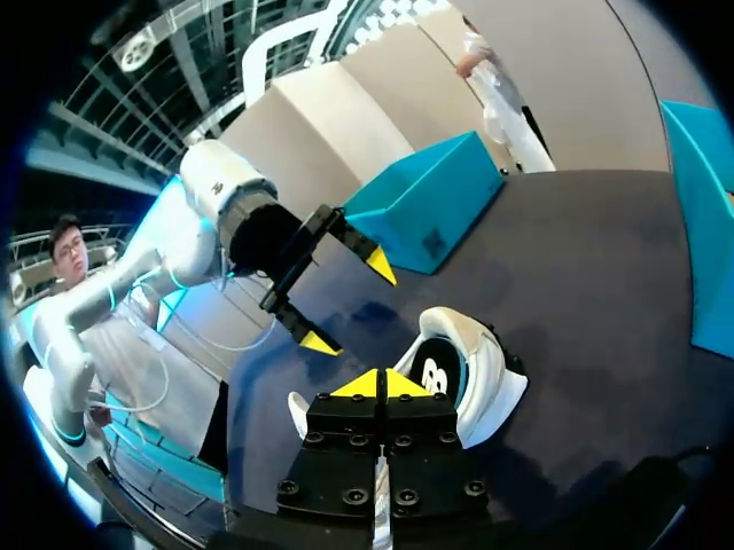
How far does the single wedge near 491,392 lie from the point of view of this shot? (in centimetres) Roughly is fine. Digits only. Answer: 15
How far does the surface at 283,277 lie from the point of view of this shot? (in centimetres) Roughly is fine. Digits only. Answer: 24
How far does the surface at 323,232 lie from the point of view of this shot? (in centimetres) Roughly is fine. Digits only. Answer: 24
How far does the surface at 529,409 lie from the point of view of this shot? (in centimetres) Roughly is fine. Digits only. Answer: 17
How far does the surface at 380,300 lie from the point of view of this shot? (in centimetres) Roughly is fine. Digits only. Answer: 47
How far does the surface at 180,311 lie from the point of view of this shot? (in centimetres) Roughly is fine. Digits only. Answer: 151
